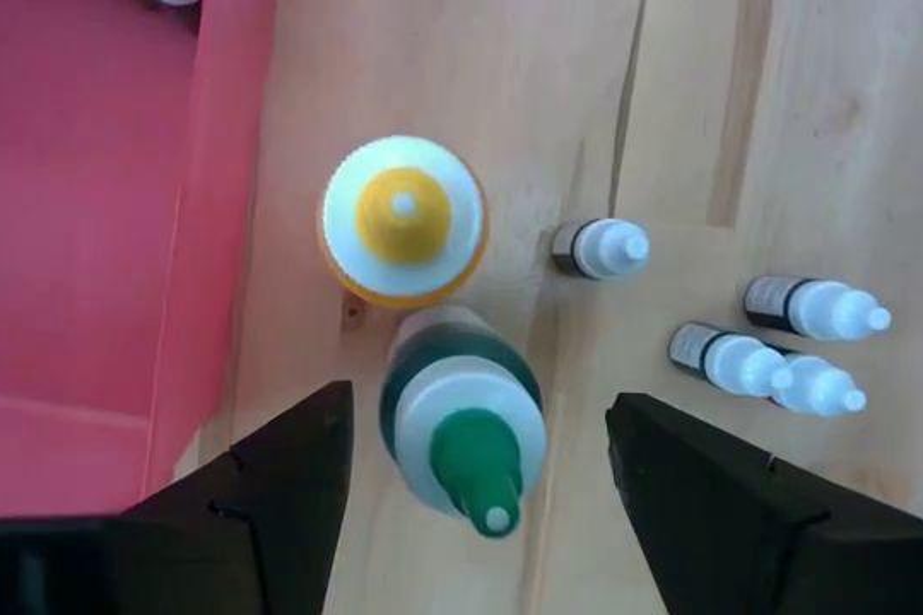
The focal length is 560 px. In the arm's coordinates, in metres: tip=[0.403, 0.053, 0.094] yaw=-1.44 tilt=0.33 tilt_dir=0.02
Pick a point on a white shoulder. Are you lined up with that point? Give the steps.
White shoulder: pixel (419, 402)
Spot straight below the gripper: (488, 409)
Offset right in the image ≈ -0.014 m
Offset up in the image ≈ 0.004 m
Image right, in the arm's axes = (cos(yaw), sin(yaw)) = (cos(-1.44), sin(-1.44)) = (0.130, -0.991)
Image up, in the arm's axes = (-sin(yaw), cos(yaw)) = (0.991, 0.130)
Move = offset right · image right + offset up · image up = -0.014 · (0.130, -0.991) + 0.004 · (0.991, 0.130) = (0.002, 0.014) m
Goal = tip + move = (0.403, 0.053) + (0.002, 0.014) = (0.405, 0.067) m
Distance to move = √(0.002² + 0.014²) = 0.014 m
Lined up (within 0.02 m)? 0.014 < 0.02, so yes
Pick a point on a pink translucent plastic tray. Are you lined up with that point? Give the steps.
Pink translucent plastic tray: pixel (40, 222)
Spot straight below the gripper: (488, 409)
Offset right in the image ≈ -0.137 m
Offset up in the image ≈ 0.048 m
Image right, in the arm's axes = (cos(yaw), sin(yaw)) = (cos(-1.44), sin(-1.44)) = (0.130, -0.991)
Image up, in the arm's axes = (-sin(yaw), cos(yaw)) = (0.991, 0.130)
Move = offset right · image right + offset up · image up = -0.137 · (0.130, -0.991) + 0.048 · (0.991, 0.130) = (0.030, 0.142) m
Goal = tip + move = (0.403, 0.053) + (0.030, 0.142) = (0.433, 0.195) m
Distance to move = √(0.030² + 0.142²) = 0.145 m
Lined up (within 0.02 m)? 0.145 ≥ 0.02, so no
